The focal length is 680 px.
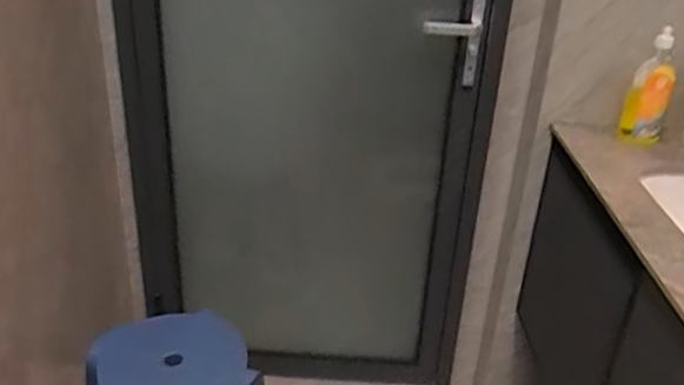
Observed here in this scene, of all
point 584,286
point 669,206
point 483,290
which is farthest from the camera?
point 483,290

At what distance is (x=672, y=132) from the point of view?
1.341 m

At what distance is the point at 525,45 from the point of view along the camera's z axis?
1.404 metres

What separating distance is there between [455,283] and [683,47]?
755 mm

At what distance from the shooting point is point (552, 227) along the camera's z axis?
58.43 inches

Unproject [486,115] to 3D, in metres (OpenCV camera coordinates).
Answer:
(0.310, -0.164, 1.485)

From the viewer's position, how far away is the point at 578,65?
1.307m

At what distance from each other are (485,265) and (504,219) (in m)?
0.141

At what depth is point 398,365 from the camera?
6.120ft

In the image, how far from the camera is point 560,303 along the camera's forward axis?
1546mm

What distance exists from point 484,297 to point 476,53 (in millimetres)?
627

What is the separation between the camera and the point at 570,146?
1.287 metres

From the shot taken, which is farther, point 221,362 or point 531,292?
point 531,292

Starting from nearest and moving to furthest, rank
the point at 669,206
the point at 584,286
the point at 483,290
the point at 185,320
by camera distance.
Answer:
the point at 669,206, the point at 185,320, the point at 584,286, the point at 483,290

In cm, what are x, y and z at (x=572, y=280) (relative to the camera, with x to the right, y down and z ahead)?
(50.1, 19.3, 150.5)

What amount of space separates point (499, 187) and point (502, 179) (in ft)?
0.073

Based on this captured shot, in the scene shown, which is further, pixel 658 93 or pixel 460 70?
pixel 460 70

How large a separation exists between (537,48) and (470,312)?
0.702 meters

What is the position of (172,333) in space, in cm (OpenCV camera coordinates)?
(-32.4, 27.0, 127.8)

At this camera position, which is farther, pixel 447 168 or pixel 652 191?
pixel 447 168

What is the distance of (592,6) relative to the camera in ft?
4.106

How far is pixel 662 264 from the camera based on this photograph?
0.956m

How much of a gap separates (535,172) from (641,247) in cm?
48.4
